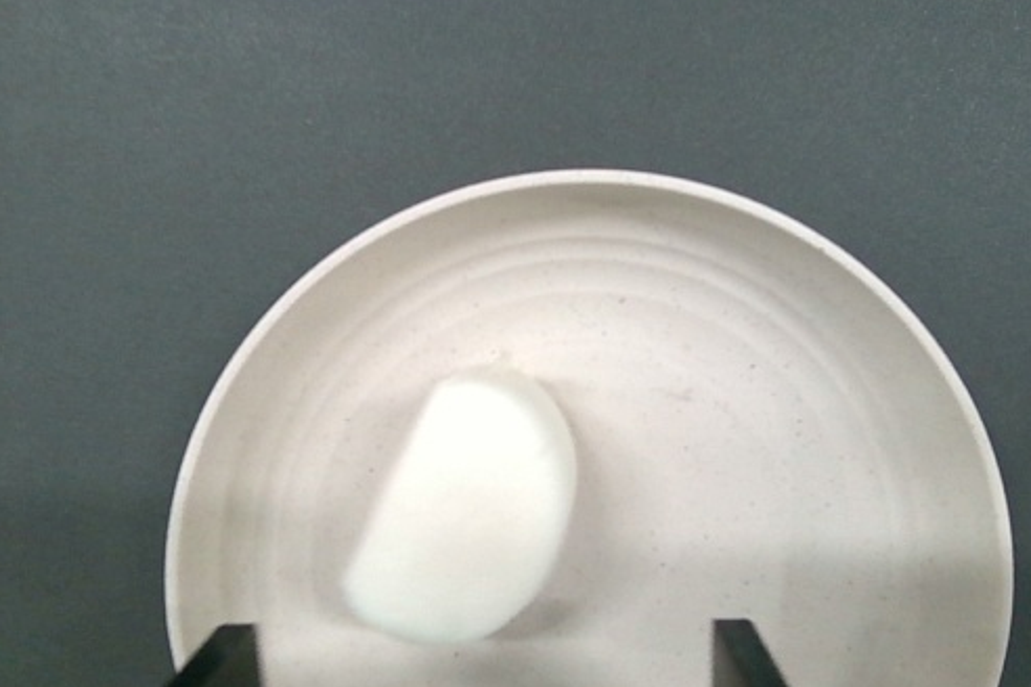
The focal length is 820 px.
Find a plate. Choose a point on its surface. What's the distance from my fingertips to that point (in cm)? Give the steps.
Where the fingertips would meet: pixel (489, 678), depth ≈ 16.4 cm
Plate: pixel (788, 461), depth ≈ 20.7 cm
Ahead = object depth - fingertip depth = 20.7 - 16.4 = 4.3 cm
Right of the fingertips ≈ 7.4 cm
Down from the fingertips ≈ -3.9 cm
Distance = √(ahead² + right² + down²) = √(4.3² + 7.4² + (-3.9)²) = 9.4 cm
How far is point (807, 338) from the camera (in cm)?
19.9
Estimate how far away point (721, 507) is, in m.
0.21
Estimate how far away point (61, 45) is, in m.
0.20
